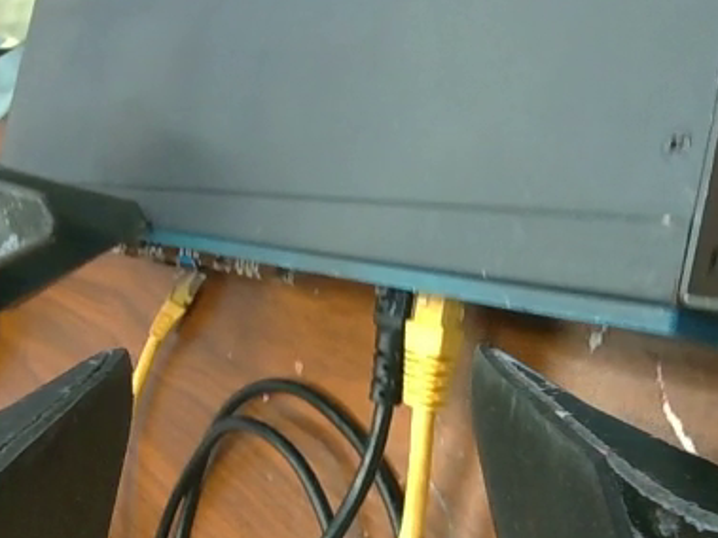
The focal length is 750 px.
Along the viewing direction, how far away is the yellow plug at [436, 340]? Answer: roughly 7.5 inches
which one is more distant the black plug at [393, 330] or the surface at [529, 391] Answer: the black plug at [393, 330]
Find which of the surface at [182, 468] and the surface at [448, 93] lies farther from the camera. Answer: the surface at [182, 468]
